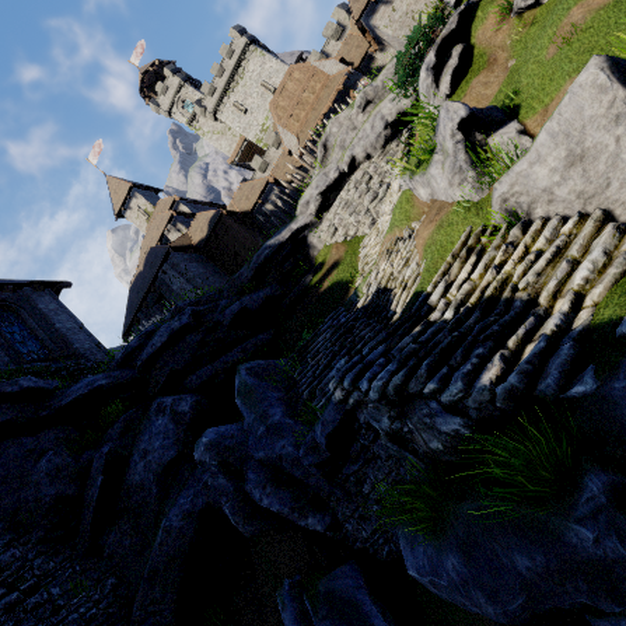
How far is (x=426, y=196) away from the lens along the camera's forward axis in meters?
10.6

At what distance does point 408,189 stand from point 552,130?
19.2 ft

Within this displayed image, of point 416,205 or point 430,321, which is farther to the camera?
point 416,205

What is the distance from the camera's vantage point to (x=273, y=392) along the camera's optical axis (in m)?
12.1

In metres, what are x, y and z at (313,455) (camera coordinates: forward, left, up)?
(8.02, 0.00, -2.43)

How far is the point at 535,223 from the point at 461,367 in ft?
9.53

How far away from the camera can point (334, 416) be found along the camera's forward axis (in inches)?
290

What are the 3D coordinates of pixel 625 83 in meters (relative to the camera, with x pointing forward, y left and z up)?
(4.96, -3.64, 2.68)

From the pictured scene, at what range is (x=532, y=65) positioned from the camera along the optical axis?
8.79 meters

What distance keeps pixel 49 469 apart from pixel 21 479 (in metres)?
0.80

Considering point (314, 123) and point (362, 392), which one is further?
point (314, 123)

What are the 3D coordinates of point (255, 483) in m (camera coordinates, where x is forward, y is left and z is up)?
(10.21, 1.25, -3.69)

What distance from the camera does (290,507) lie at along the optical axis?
32.3 ft

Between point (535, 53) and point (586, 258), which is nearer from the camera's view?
point (586, 258)

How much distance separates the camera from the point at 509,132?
8.37m

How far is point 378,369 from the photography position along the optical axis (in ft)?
21.4

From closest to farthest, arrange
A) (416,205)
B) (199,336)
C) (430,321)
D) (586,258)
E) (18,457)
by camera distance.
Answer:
1. (586,258)
2. (430,321)
3. (416,205)
4. (18,457)
5. (199,336)

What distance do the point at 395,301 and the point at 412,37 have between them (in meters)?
7.78

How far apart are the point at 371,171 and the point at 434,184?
10150 mm

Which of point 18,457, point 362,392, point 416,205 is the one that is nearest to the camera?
point 362,392

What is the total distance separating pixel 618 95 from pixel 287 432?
8149mm

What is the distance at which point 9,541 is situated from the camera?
1292cm

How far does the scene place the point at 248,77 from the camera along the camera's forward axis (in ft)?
174
